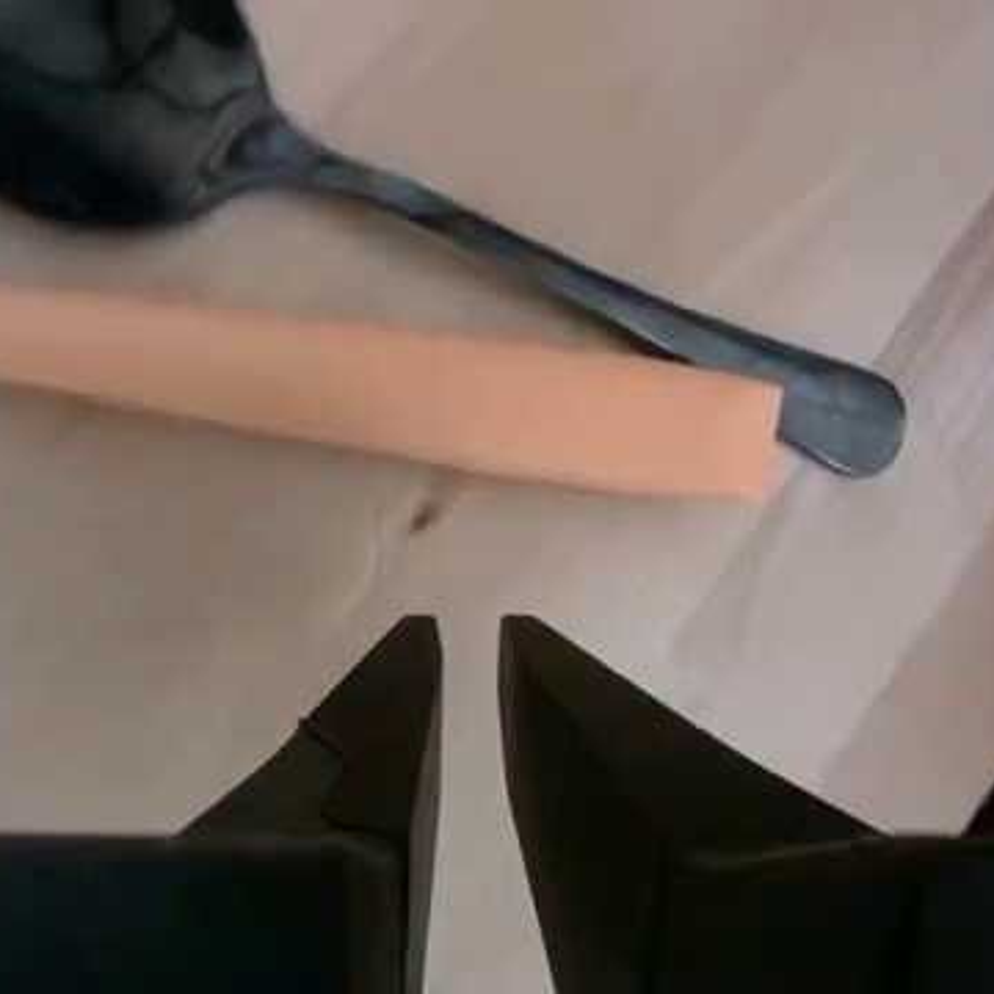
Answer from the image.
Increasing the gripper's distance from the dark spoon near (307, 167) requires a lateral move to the right.
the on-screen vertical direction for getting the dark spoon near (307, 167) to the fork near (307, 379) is down
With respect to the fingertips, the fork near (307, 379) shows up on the left side of the frame.
